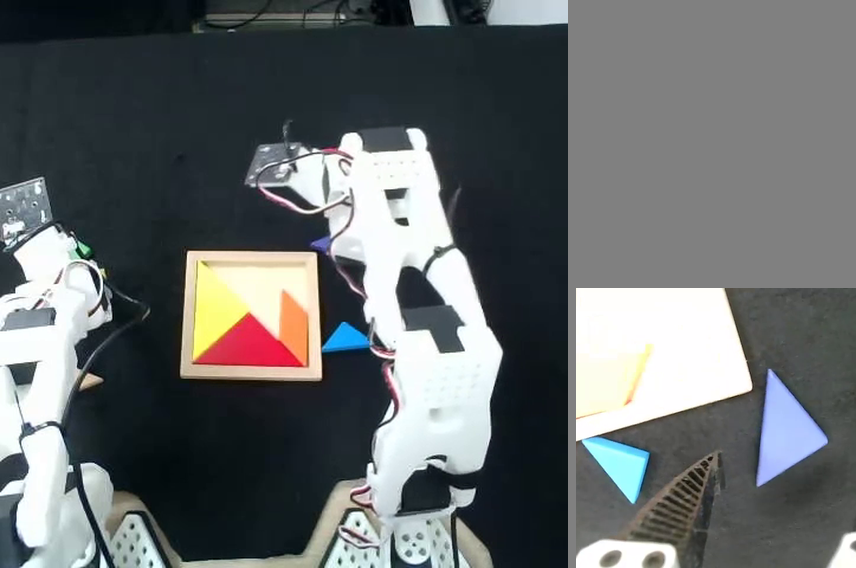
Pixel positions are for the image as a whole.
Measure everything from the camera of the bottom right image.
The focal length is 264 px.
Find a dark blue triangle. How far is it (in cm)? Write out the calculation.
Location: (786, 431)
Opposite edges: (761, 427), (824, 434)
Apparent span = sqrt((824 - 761)**2 + (434 - 427)**2) = 63 px
Actual span ~ 3.4 cm
Distance from the camera = focal length * actual span / apparent span = 264 * 3.4 / 63 = 14.2 cm
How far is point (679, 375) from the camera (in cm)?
12.8
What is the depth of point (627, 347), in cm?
12.2
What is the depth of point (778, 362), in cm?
12.8
